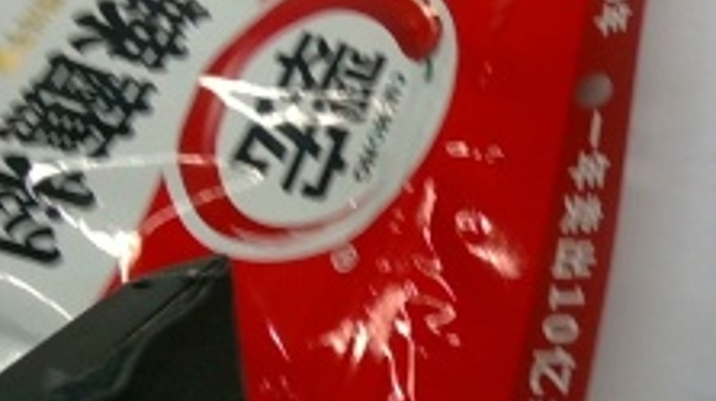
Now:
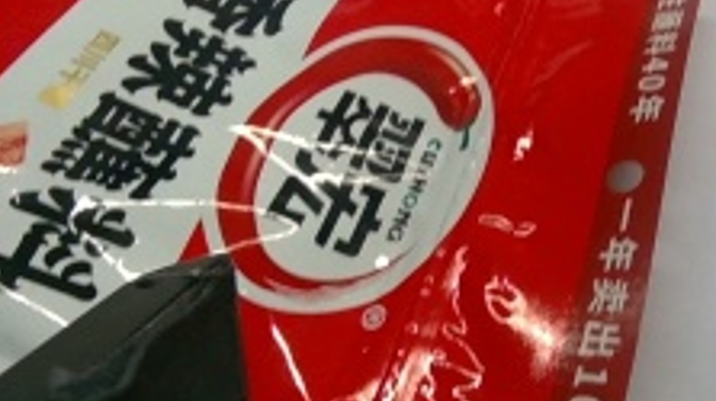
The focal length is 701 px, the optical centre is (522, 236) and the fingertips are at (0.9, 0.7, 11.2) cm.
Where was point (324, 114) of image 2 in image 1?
[284, 58]
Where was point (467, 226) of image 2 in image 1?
[435, 158]
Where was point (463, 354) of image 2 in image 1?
[437, 286]
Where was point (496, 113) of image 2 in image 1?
[458, 42]
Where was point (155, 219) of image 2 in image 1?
[117, 179]
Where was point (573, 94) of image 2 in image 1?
[536, 15]
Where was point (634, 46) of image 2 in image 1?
out of view
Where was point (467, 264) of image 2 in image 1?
[436, 196]
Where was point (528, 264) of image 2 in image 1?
[498, 190]
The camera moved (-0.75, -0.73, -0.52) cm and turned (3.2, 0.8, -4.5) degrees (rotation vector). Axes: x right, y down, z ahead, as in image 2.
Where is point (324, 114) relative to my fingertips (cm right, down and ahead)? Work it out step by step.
In image 1: (284, 58)
Lens distortion: small
Without the rotation = (284, 58) rotated by (-3.2, -0.8, 4.5) degrees = (289, 80)
Shift in x = 289 - 324 = -35 px
Pixels from centre = 289 - 522 = -233 px
Depth = (focal length * move right - pixels from centre * move ahead) / shift = (701 * (-0.75) - (-233) * (-0.52)) / (-35) = (-525.75 - 121.16) / (-35) = -646.91 / (-35) = 18.5 cm
Right of the camera = (x - centre x) * depth / focal length = (324 - 522) * 18.5 / 701 = -5.2 cm
Down from the camera = (y - centre y) * depth / focal length = (114 - 236) * 18.5 / 701 = -3.2 cm
Offset = (right, down, depth) - fingertips = (-5.2, -3.2, 18.5) - (0.9, 0.7, 11.2) = (-6.1, -3.9, 7.3) cm
If I closed now, would that point be between the fingertips? no
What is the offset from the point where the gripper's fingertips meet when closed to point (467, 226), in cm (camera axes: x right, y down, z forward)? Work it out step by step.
In image 1: (435, 158)
Lens distortion: small
Without the rotation = (435, 158) rotated by (-3.2, -0.8, 4.5) degrees = (430, 190)
Shift in x = 430 - 467 = -37 px
Pixels from centre = 430 - 522 = -92 px
Depth = (focal length * move right - pixels from centre * move ahead) / shift = (701 * (-0.75) - (-92) * (-0.52)) / (-37) = (-525.75 - 47.84) / (-37) = -573.59 / (-37) = 15.5 cm
Right of the camera = (x - centre x) * depth / focal length = (467 - 522) * 15.5 / 701 = -1.2 cm
Down from the camera = (y - centre y) * depth / focal length = (226 - 236) * 15.5 / 701 = -0.2 cm
Offset = (right, down, depth) - fingertips = (-1.2, -0.2, 15.5) - (0.9, 0.7, 11.2) = (-2.1, -0.9, 4.3) cm
If I closed now, would that point be between the fingertips? no
